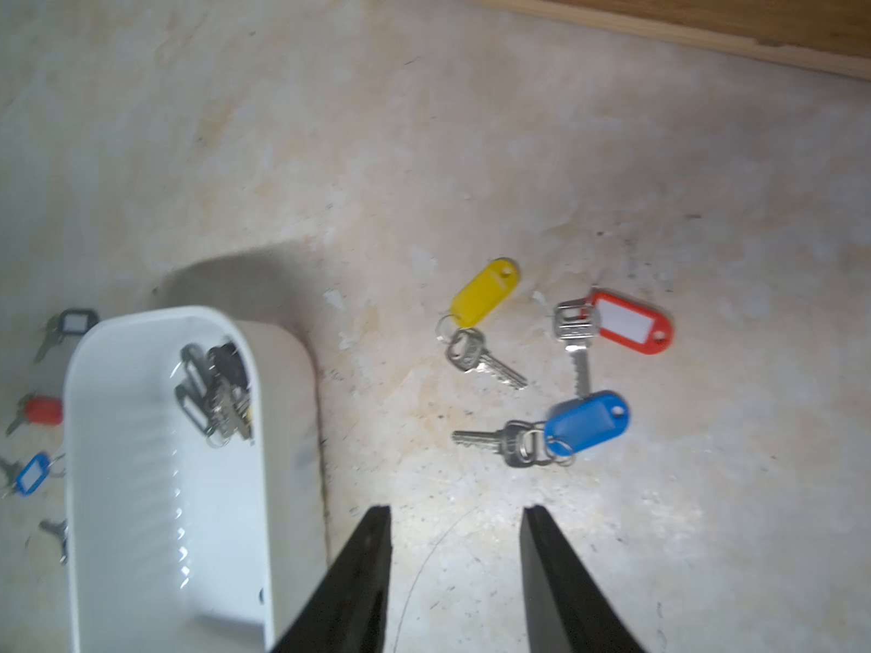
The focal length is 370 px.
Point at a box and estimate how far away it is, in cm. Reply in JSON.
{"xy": [134, 481], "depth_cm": 26.2}
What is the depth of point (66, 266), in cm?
35.4
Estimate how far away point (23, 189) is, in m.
0.376
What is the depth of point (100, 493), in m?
0.244
